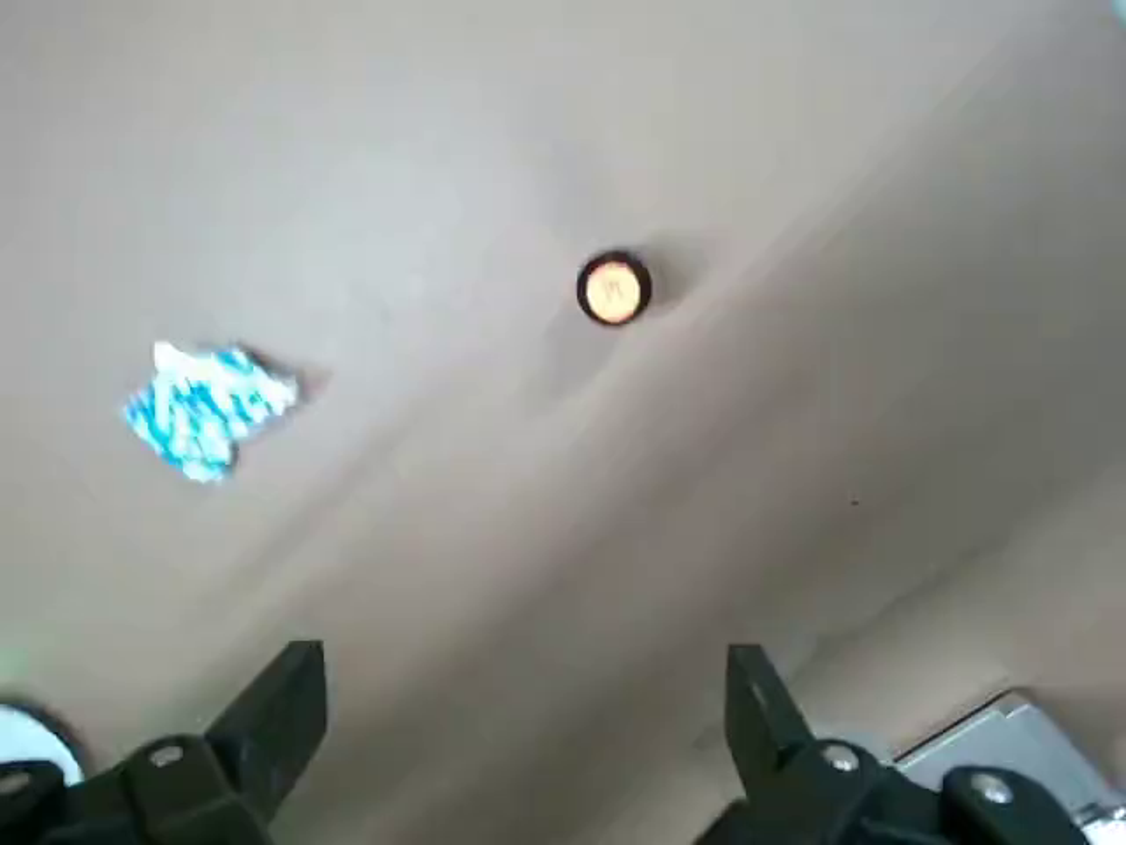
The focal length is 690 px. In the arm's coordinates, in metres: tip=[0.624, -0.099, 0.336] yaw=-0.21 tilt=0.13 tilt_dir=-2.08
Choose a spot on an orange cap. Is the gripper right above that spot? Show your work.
Orange cap: pixel (614, 291)
Spot straight below the gripper: (581, 383)
Offset right in the picture ≈ 0.021 m
Offset up in the picture ≈ 0.069 m
Picture right, in the arm's axes = (cos(yaw), sin(yaw)) = (cos(-0.21), sin(-0.21)) = (0.978, -0.208)
Picture up, in the arm's axes = (-sin(yaw), cos(yaw)) = (0.208, 0.978)
Move = offset right * picture right + offset up * picture up = 0.021 * (0.978, -0.208) + 0.069 * (0.208, 0.978) = (0.035, 0.063) m
Goal = tip + move = (0.624, -0.099) + (0.035, 0.063) = (0.659, -0.036) m
Distance to move = sqrt(0.035^2 + 0.063^2) = 0.072 m
Lined up (within 0.02 m)? 0.072 >= 0.02, so no
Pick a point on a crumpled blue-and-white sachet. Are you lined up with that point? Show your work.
Crumpled blue-and-white sachet: pixel (203, 405)
Spot straight below the gripper: (581, 383)
Offset right in the picture ≈ -0.276 m
Offset up in the picture ≈ -0.016 m
Picture right, in the arm's axes = (cos(yaw), sin(yaw)) = (cos(-0.21), sin(-0.21)) = (0.978, -0.208)
Picture up, in the arm's axes = (-sin(yaw), cos(yaw)) = (0.208, 0.978)
Move = offset right * picture right + offset up * picture up = -0.276 * (0.978, -0.208) + (-0.016) * (0.208, 0.978) = (-0.273, 0.042) m
Goal = tip + move = (0.624, -0.099) + (-0.273, 0.042) = (0.351, -0.057) m
Distance to move = sqrt((-0.273)^2 + 0.042^2) = 0.276 m
Lined up (within 0.02 m)? 0.276 >= 0.02, so no
